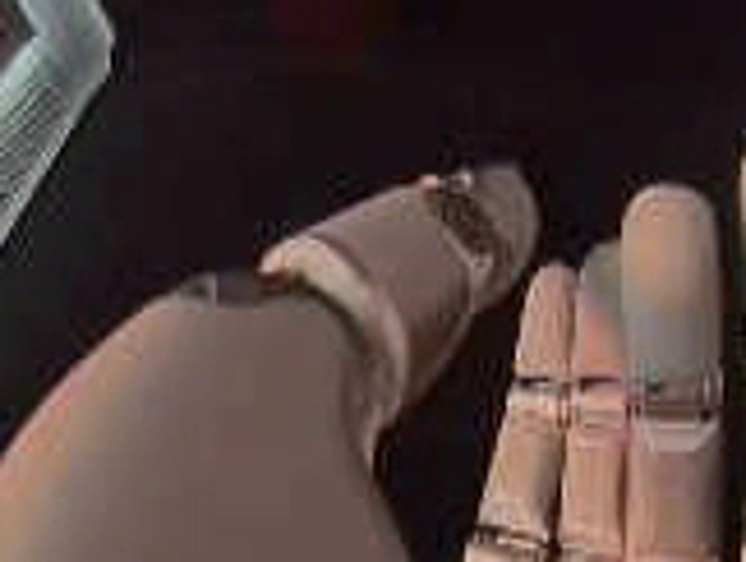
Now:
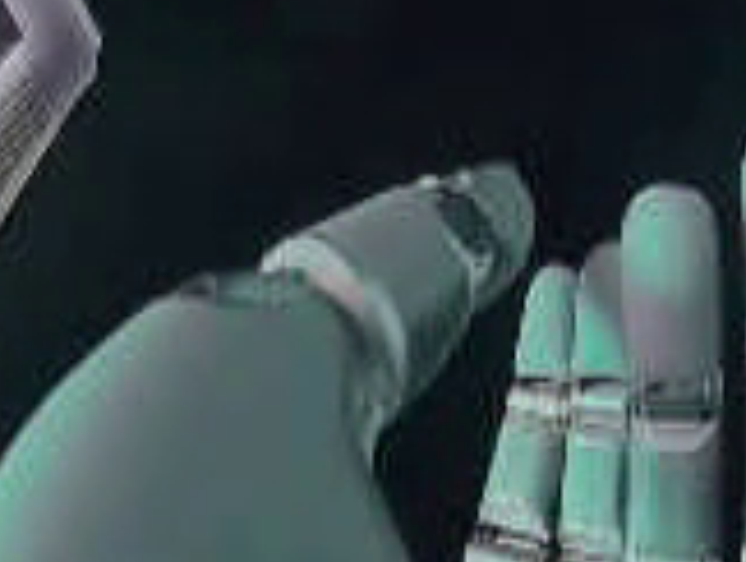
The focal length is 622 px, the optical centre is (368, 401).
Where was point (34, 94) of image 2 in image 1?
[49, 92]
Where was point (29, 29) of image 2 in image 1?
[42, 26]
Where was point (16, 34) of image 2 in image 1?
[28, 31]
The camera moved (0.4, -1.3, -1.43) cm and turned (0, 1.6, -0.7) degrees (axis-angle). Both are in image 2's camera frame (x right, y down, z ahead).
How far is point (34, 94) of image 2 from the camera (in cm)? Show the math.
Same point in image 1: (49, 92)
Lens distortion: too large to triangulate
Depth by eye ≈ 140.9 cm
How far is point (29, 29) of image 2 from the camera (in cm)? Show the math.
Same point in image 1: (42, 26)
Lens distortion: too large to triangulate
Depth by eye ≈ 136.3 cm
